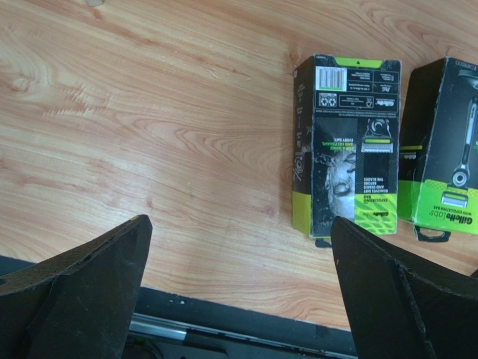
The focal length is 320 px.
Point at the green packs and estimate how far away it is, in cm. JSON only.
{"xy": [347, 145], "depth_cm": 32.5}
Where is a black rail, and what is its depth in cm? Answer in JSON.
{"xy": [219, 314], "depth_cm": 37.0}
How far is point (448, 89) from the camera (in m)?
0.34
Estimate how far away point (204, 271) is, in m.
0.36
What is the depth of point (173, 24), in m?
0.34
